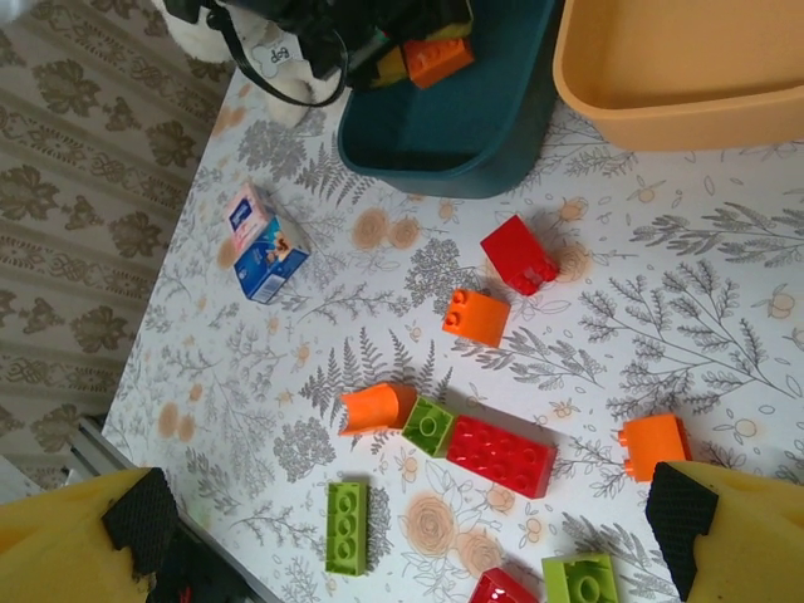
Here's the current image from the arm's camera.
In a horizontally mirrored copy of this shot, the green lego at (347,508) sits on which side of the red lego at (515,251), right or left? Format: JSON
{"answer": "right"}
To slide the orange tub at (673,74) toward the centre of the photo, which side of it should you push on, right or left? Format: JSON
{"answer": "right"}
